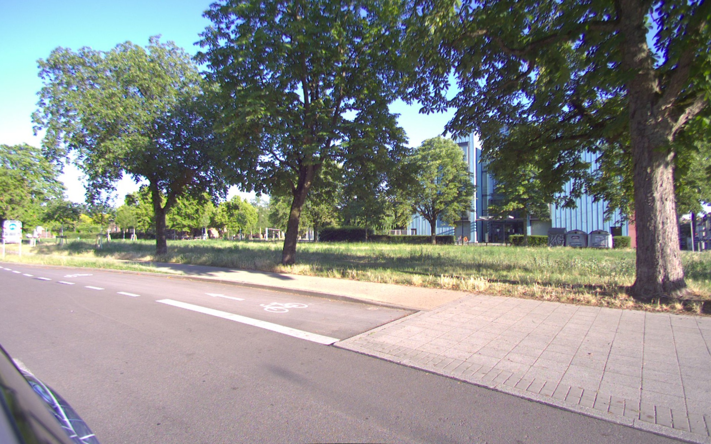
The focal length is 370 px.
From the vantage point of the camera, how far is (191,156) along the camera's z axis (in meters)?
17.7

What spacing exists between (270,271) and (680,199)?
10400 millimetres

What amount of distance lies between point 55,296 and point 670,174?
13.0 m

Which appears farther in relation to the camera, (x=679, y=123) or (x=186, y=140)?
(x=186, y=140)

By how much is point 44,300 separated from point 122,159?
9851mm

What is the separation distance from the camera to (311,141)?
430 inches

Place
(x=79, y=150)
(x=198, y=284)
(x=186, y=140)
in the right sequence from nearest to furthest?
(x=198, y=284) < (x=79, y=150) < (x=186, y=140)

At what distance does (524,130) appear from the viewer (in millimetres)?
9980

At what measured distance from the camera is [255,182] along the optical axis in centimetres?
1168

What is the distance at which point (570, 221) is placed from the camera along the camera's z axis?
41.3m

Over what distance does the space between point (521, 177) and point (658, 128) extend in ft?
22.3

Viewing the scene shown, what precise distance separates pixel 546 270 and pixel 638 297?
4.86 meters

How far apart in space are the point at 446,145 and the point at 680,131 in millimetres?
30448

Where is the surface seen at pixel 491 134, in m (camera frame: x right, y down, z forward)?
(4.66, -2.75, 12.18)

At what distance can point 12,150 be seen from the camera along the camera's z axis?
145 ft

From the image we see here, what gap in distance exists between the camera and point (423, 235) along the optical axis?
5212cm

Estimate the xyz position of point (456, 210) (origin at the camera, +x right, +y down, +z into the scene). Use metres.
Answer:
(9.40, -0.86, 32.68)

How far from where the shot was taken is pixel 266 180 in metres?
13.2

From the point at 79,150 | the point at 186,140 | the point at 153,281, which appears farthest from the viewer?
the point at 186,140

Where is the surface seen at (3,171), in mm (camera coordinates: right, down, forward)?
(-39935, -5525, 42608)

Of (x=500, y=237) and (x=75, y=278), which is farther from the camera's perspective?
(x=500, y=237)

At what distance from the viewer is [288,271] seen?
11999 millimetres

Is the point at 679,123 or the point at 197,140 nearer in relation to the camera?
the point at 679,123
